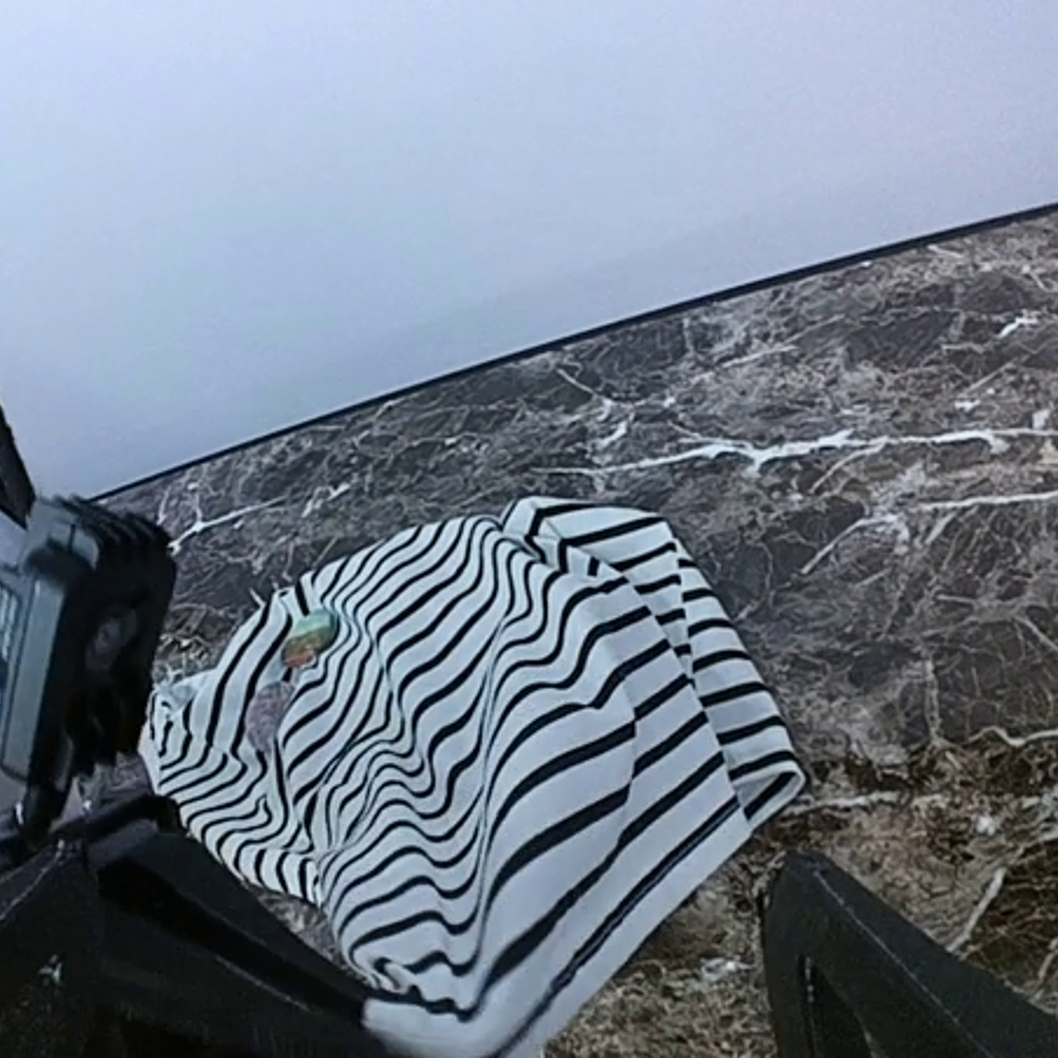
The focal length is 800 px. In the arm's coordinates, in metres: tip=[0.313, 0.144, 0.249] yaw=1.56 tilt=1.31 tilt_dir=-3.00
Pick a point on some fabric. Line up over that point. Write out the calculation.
Fabric: at (560, 637)
Going straight down, the gripper lands at: (751, 1047)
Error right in the picture ≈ -0.051 m
Error up in the picture ≈ 0.205 m
Picture right, in the arm's axes = (cos(yaw), sin(yaw)) = (cos(1.56), sin(1.56)) = (0.011, 1.000)
Picture up, in the arm's axes = (-sin(yaw), cos(yaw)) = (-1.000, 0.011)
Move = error right × picture right + error up × picture up = -0.051 × (0.011, 1.000) + 0.205 × (-1.000, 0.011) = (-0.206, -0.049) m
New position = tip + move = (0.313, 0.144) + (-0.206, -0.049) = (0.107, 0.095) m
Distance to move = √((-0.206)² + (-0.049)²) = 0.212 m
Lined up to begin with (within 0.02 m)? 0.212 ≥ 0.02, so no
